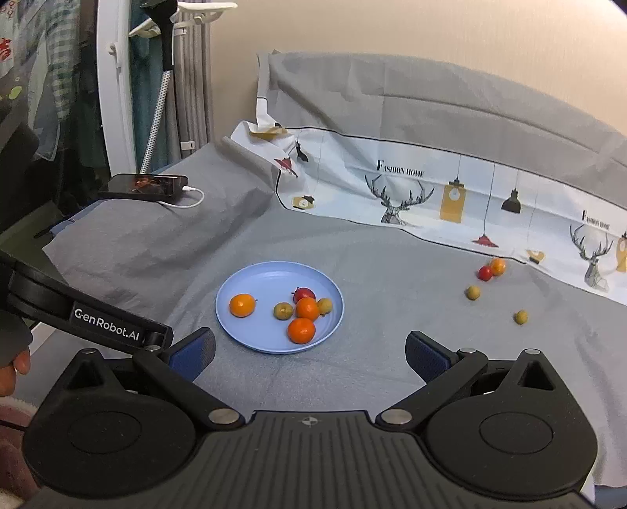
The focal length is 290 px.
### Checking: how far is the point at (143, 404) from my camera right now? Give it in millimeters. Number only.
55

### How far is the printed deer-pattern cloth at (431, 192) to the point at (214, 299)? Give it in millimeters. Number only. Answer "N/A" if you can't see it.
572

### depth check: the point at (475, 47) vs the light blue plate at (235, 325), which is farther
Answer "N/A" if you can't see it.
point at (475, 47)

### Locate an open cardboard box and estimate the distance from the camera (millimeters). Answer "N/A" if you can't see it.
N/A

### distance from camera to the point at (412, 284)? Give it in millimeters. Number only.
514

